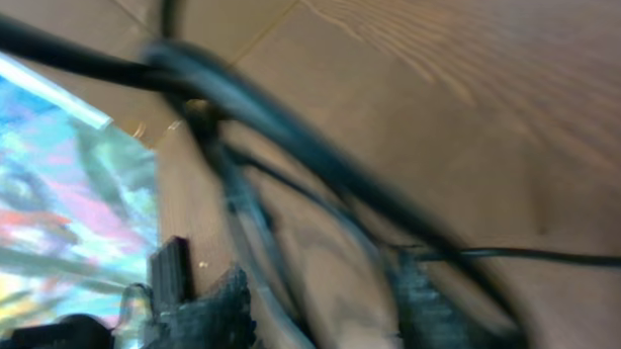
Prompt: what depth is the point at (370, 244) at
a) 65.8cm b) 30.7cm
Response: b

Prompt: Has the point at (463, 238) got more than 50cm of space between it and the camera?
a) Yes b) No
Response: b

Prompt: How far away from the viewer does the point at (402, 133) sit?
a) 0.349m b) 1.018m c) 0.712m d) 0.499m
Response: a

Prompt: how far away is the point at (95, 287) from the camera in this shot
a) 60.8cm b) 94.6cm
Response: b

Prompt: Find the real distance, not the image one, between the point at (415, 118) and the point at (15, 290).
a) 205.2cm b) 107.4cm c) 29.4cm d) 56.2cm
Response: b

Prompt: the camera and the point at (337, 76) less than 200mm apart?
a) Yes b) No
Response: b

